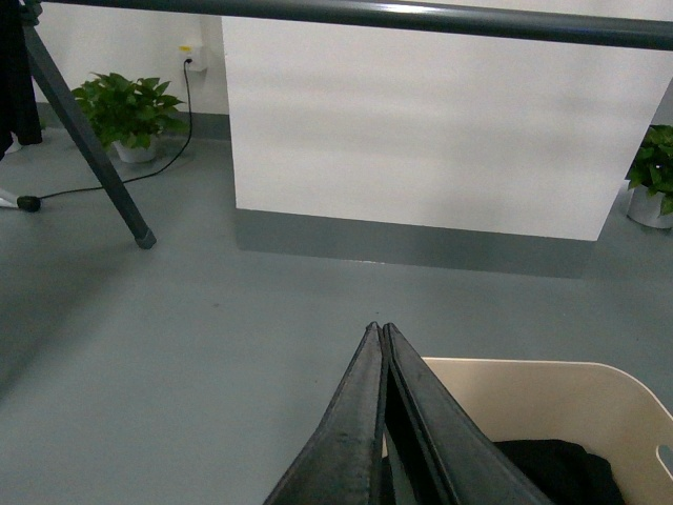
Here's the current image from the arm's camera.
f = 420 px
3D distance between the spot at pixel (x=645, y=206) and the spot at pixel (x=648, y=210):
1.8 centimetres.
closest to lens, the spot at pixel (x=630, y=385) or the spot at pixel (x=456, y=428):
The spot at pixel (x=456, y=428).
shallower of the spot at pixel (x=648, y=210) and the spot at pixel (x=648, y=411):
The spot at pixel (x=648, y=411).
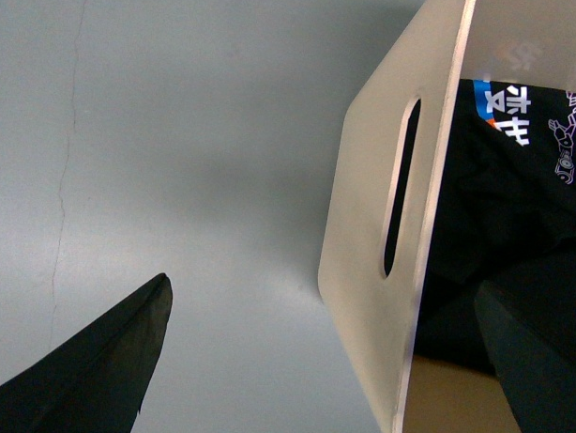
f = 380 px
3D distance between the black garment @ (x=494, y=234) and the grey floor @ (x=202, y=131):
27.1 centimetres.
closest to lens, the grey floor @ (x=202, y=131) or the spot at pixel (x=7, y=387):
The spot at pixel (x=7, y=387).
